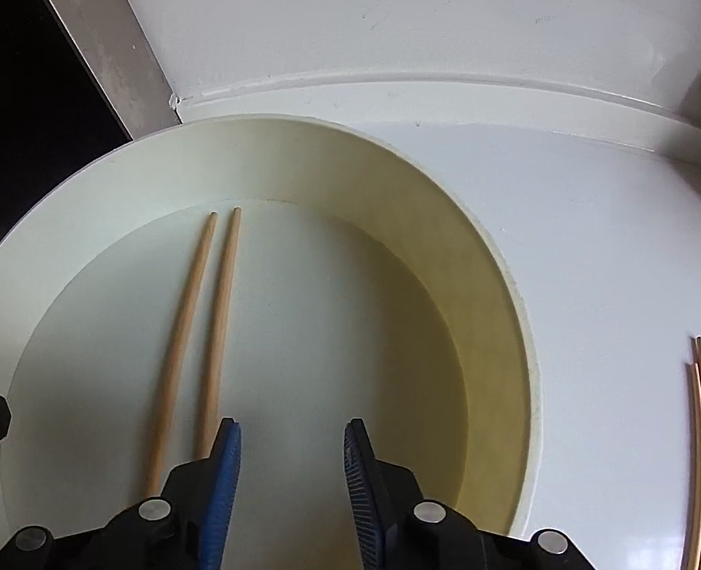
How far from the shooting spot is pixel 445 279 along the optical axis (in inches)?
6.77

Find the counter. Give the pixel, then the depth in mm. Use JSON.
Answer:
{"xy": [624, 258], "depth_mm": 227}

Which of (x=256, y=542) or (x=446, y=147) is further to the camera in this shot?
(x=446, y=147)

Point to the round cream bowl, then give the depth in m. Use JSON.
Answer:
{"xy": [510, 312], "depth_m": 0.126}

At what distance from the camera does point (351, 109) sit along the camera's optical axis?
30.1 cm

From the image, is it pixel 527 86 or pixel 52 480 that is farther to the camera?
pixel 527 86

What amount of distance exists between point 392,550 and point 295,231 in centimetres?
17.5

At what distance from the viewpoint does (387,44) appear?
263mm

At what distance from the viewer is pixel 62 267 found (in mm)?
213

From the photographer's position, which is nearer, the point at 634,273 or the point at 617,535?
the point at 617,535

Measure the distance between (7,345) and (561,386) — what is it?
1.043 feet

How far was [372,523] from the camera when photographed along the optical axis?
0.076 metres

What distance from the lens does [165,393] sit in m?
0.172

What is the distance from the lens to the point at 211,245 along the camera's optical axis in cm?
21.9

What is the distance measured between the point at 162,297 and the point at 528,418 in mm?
185

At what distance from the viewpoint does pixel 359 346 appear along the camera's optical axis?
0.182m

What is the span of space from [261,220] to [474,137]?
7.05 inches

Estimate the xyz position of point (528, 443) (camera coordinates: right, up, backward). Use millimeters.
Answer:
(51, -42, -101)

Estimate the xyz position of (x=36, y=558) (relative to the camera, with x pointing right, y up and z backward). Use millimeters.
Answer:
(-57, -50, -47)
